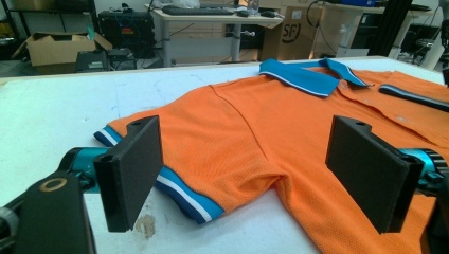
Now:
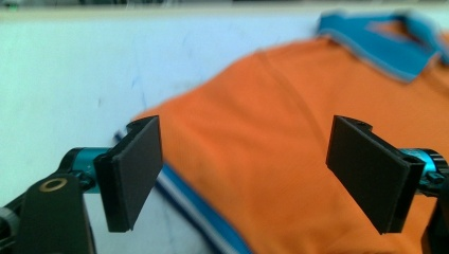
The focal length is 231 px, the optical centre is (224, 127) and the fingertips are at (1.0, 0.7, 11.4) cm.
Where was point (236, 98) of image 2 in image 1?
[189, 111]
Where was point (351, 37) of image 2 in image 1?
[279, 75]
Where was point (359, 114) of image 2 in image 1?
[286, 118]
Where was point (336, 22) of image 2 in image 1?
[268, 67]
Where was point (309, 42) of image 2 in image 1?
[248, 79]
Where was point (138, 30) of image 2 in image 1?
[119, 80]
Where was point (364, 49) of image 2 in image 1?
[290, 80]
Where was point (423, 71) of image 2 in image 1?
[338, 89]
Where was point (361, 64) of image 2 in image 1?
[288, 89]
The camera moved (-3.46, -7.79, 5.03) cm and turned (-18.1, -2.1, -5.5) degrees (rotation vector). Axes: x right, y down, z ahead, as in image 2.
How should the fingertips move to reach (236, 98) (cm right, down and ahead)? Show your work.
In image 1: (189, 111)
Lens distortion: small
Corrected for the turn = (189, 111) rotated by (18.1, 2.1, 5.5) degrees = (201, 31)
Disparity in y = 31 - 98 = -67 px
Pixels from centre = 31 - 127 = -96 px
Depth = (focal length * move down - pixels from centre * move ahead) / disparity = (231 * (-7.79) - (-96) * 5.03) / (-67) = (-1799.49 - (-482.88)) / (-67) = -1316.61 / (-67) = 19.7 cm
Right of the camera = (x - centre x) * depth / focal length = (236 - 224) * 19.7 / 231 = 1.0 cm
Down from the camera = (y - centre y) * depth / focal length = (98 - 127) * 19.7 / 231 = -2.5 cm
From the fingertips = (right, down, depth) - fingertips = (1.0, -2.5, 19.7) - (1.0, 0.7, 11.4) = (0.0, -3.2, 8.3) cm
Between the fingers? no
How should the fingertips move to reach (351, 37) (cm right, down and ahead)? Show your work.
In image 1: (279, 75)
Lens distortion: small
Corrected for the turn = (279, 75) rotated by (18.1, 2.1, 5.5) degrees = (305, -4)
Disparity in x = 305 - 351 = -46 px
Pixels from centre = 305 - 224 = 81 px
Depth = (focal length * move right - pixels from centre * move ahead) / disparity = (231 * (-3.46) - 81 * 5.03) / (-46) = (-799.26 - 407.43) / (-46) = -1206.69 / (-46) = 26.2 cm
Right of the camera = (x - centre x) * depth / focal length = (351 - 224) * 26.2 / 231 = 14.4 cm
Down from the camera = (y - centre y) * depth / focal length = (37 - 127) * 26.2 / 231 = -10.2 cm
From the fingertips = (right, down, depth) - fingertips = (14.4, -10.2, 26.2) - (1.0, 0.7, 11.4) = (13.4, -10.9, 14.8) cm
Between the fingers? no
